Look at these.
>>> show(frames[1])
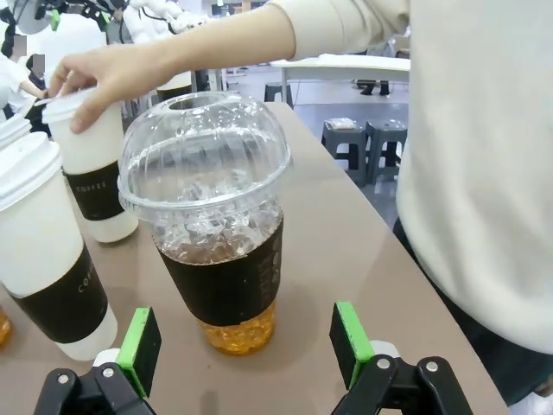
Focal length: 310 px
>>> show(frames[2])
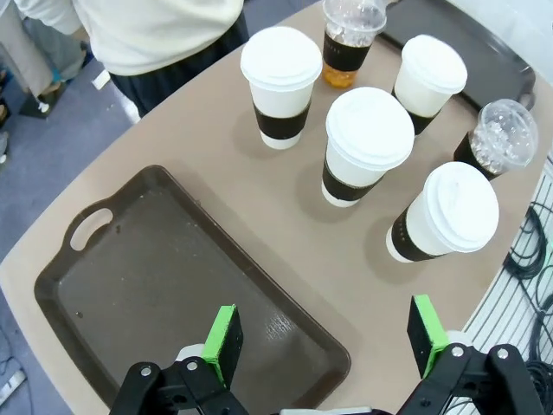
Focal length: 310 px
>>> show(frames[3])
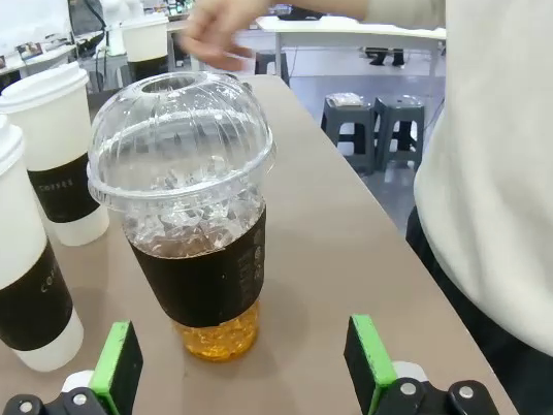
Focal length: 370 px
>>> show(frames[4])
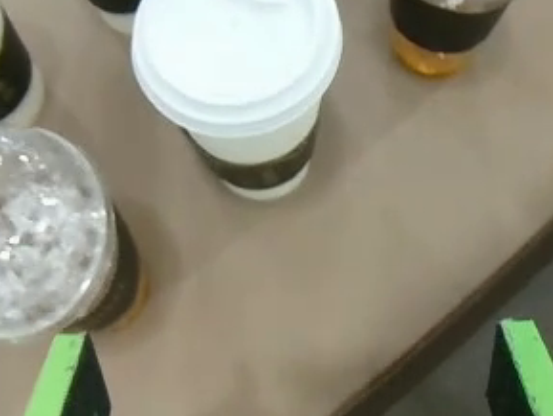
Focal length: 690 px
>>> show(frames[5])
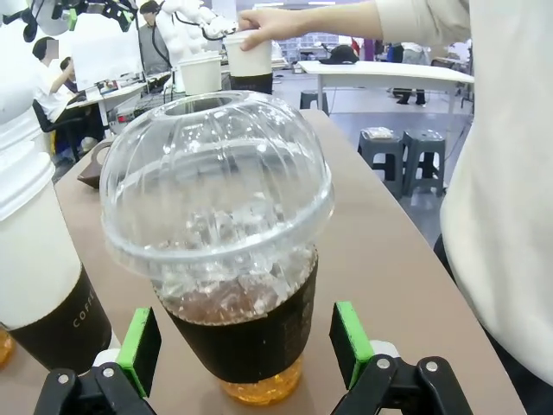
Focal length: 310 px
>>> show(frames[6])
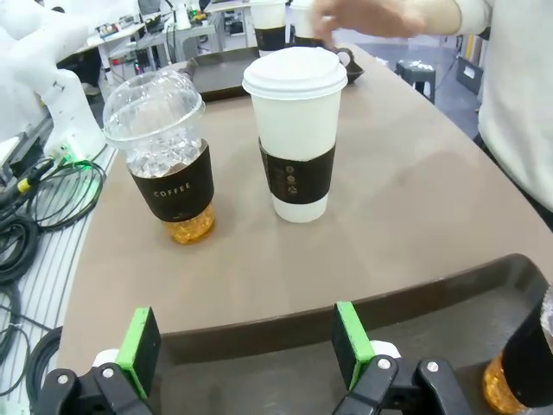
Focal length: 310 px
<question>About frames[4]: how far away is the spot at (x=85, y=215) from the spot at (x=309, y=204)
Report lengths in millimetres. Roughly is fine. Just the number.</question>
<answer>180</answer>
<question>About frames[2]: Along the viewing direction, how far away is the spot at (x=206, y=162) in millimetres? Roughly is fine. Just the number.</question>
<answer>456</answer>
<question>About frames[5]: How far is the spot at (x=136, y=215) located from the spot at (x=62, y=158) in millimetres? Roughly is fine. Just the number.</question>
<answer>4026</answer>
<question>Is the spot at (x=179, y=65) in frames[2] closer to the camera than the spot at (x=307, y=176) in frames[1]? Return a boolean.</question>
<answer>false</answer>
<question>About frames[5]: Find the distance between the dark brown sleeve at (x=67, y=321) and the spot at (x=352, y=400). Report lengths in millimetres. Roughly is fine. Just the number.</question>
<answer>163</answer>
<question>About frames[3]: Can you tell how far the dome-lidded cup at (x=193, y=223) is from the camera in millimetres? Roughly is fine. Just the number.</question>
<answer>158</answer>
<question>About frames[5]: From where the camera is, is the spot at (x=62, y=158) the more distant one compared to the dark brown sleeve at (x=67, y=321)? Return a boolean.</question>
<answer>true</answer>
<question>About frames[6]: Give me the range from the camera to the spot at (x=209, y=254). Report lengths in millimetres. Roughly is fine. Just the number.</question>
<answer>321</answer>
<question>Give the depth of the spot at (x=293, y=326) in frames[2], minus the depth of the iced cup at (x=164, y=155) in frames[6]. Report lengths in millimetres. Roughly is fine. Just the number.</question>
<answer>134</answer>
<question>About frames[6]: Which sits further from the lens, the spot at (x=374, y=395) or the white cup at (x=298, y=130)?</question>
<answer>white cup at (x=298, y=130)</answer>
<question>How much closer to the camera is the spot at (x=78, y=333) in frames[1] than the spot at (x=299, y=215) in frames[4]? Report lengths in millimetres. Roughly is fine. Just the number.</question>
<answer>239</answer>
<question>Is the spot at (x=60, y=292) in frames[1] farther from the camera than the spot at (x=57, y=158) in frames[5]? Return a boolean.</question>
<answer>false</answer>
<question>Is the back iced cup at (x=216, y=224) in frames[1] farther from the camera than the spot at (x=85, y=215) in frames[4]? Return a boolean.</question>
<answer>false</answer>
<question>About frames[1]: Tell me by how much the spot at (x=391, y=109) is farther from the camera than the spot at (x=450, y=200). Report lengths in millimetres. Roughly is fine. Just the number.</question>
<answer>3595</answer>
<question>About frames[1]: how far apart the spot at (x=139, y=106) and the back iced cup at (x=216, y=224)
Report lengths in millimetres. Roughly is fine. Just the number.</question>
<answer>2406</answer>
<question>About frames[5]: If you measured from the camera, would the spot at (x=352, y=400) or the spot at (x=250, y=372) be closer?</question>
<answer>spot at (x=352, y=400)</answer>
